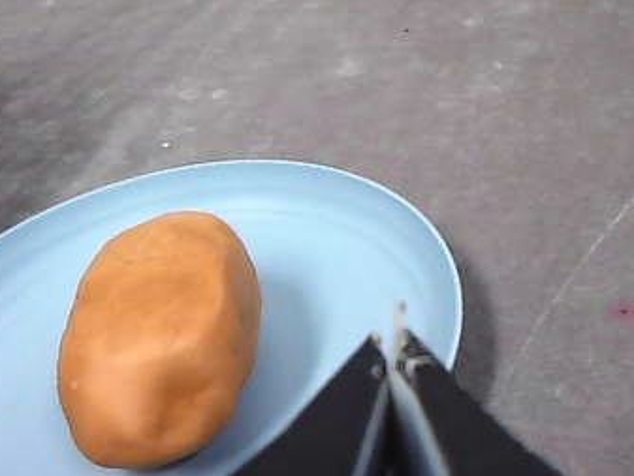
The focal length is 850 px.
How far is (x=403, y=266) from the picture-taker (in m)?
0.312

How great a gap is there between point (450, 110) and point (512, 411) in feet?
0.652

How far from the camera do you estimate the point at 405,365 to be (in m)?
0.116

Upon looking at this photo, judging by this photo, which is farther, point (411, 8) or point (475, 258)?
point (411, 8)

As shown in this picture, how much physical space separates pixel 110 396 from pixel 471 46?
0.322m

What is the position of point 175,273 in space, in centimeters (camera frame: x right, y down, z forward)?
(-4.1, 1.0, 25.7)

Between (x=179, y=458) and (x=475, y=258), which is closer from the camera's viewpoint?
(x=179, y=458)

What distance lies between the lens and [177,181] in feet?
1.212

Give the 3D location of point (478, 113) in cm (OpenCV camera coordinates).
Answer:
(8.1, -6.2, 41.7)

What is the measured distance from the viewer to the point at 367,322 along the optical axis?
0.301 m

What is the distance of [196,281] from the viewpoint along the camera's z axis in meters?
0.255

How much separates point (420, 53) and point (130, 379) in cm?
30.5

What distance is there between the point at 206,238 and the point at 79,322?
0.046 metres

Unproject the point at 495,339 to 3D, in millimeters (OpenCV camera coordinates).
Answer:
(62, 36, 293)

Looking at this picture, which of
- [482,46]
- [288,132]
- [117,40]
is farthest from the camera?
[117,40]

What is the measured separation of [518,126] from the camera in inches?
15.78

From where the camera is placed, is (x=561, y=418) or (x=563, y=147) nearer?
(x=561, y=418)

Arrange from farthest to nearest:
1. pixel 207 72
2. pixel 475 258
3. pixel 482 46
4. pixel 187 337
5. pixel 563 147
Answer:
1. pixel 207 72
2. pixel 482 46
3. pixel 563 147
4. pixel 475 258
5. pixel 187 337

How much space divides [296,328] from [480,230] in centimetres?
9.0

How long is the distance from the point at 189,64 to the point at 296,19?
0.082 metres

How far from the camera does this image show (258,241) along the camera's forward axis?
1.141 ft

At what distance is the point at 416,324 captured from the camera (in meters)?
0.290

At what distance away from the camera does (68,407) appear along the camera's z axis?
0.246 meters
